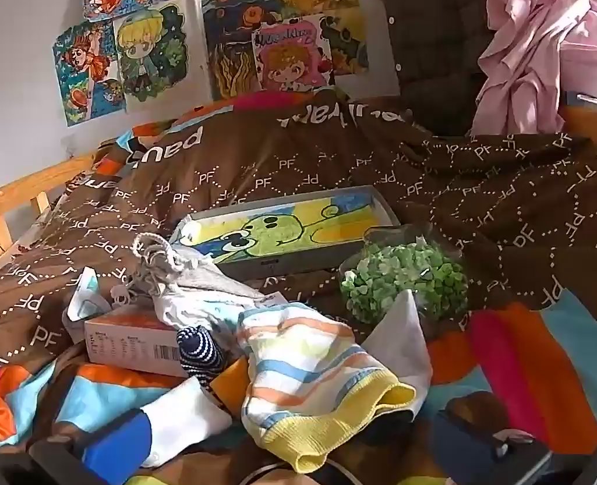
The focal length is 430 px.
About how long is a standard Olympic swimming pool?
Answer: An Olympic swimming pool is 50 metres long.
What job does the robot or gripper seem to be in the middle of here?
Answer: It seems to be tidying or sorting a pile of clothes and other small items on a bed.
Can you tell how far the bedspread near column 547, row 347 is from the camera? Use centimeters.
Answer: Approx. 28.9 centimeters
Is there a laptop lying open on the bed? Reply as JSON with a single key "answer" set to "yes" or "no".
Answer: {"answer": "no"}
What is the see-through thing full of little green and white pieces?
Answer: A clear plastic bag
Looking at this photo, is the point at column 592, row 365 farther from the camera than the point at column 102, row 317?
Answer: No
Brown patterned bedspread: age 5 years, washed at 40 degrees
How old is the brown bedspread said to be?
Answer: 5 years
